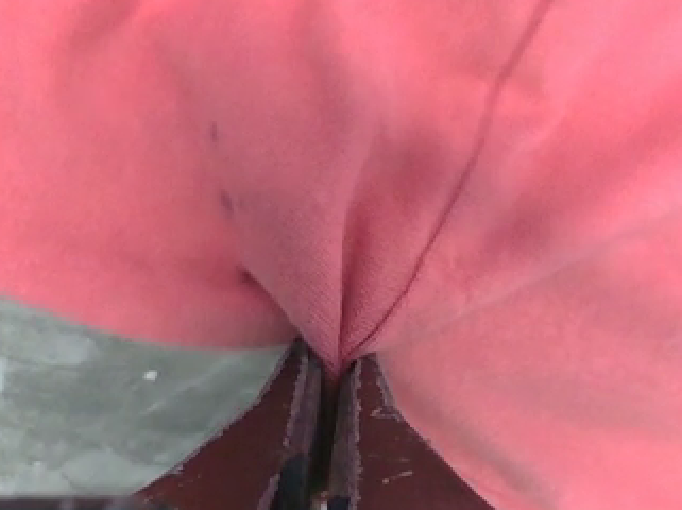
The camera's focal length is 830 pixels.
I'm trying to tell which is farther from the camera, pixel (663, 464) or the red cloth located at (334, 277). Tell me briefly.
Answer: Pixel (663, 464).
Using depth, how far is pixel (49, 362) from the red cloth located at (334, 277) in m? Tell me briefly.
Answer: Estimated: 0.068 m.
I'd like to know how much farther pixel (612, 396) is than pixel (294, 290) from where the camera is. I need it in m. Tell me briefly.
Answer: by 0.040 m
